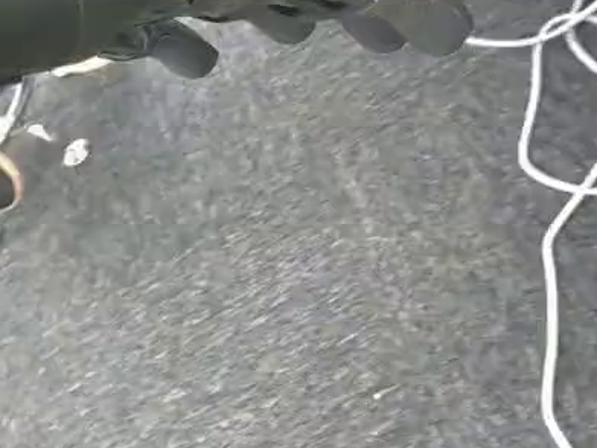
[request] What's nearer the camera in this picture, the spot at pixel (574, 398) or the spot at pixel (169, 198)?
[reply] spot at pixel (574, 398)
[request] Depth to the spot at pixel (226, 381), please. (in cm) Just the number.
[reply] 71.2
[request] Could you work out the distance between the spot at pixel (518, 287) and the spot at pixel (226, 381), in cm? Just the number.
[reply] 32.7
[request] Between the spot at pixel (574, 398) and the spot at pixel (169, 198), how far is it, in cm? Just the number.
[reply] 55.1
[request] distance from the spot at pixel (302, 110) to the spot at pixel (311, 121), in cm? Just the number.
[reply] 2.4
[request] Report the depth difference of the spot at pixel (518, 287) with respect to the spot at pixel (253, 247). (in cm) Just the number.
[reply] -16.7
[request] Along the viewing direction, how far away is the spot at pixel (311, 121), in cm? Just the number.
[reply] 80.9
